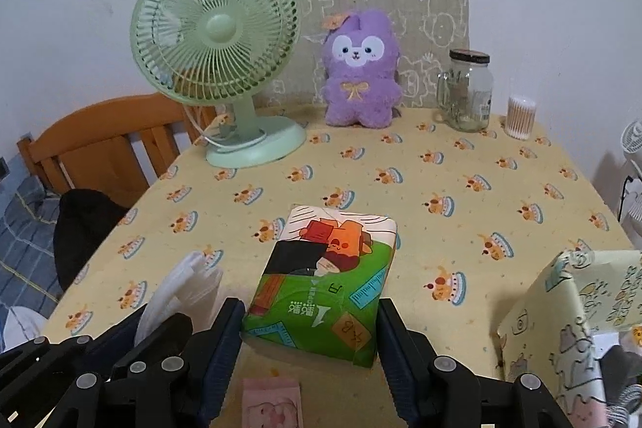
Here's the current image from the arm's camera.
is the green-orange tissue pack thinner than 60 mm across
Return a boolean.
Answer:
True
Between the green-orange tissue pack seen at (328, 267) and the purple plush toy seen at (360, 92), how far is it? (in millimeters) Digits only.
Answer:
416
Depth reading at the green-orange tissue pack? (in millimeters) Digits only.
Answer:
119
